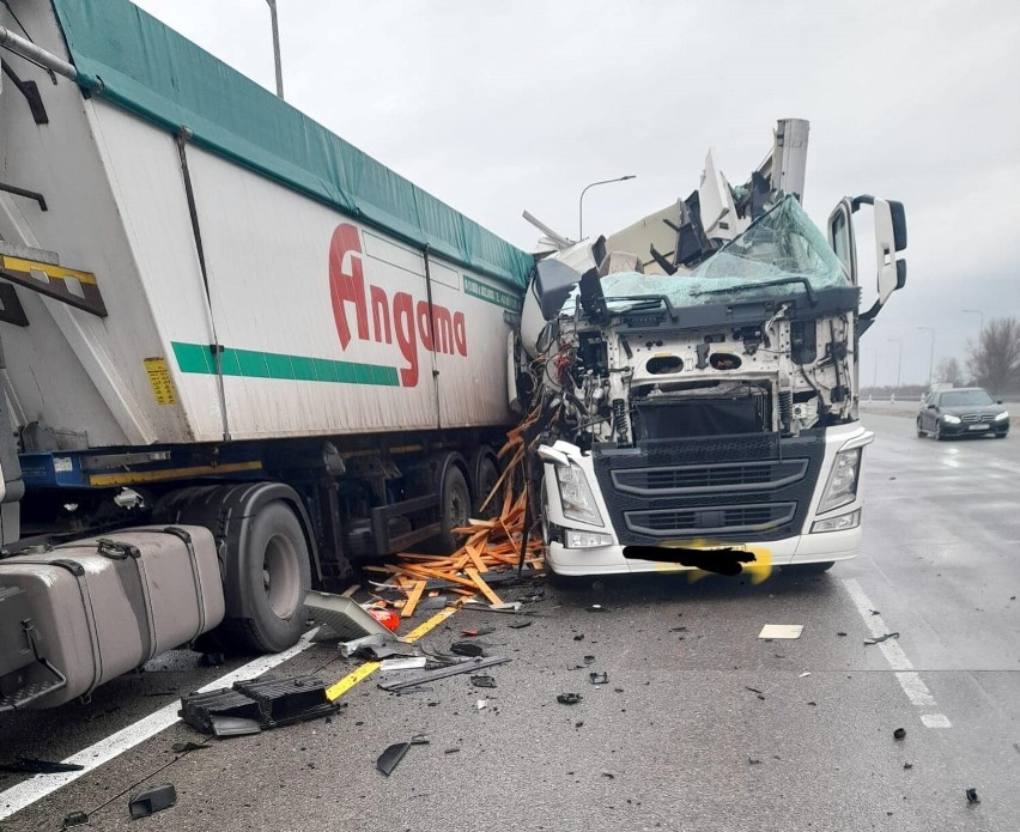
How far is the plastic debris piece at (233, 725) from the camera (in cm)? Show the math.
Edges: (211, 726), (260, 726)
Real size ≈ 24.3 cm
Size in pixels = 260 - 211 = 49 px
Focal length ≈ 800 px
Depth = focal length · real size / size in pixels = 800 · 24.3 / 49 = 396.7 cm
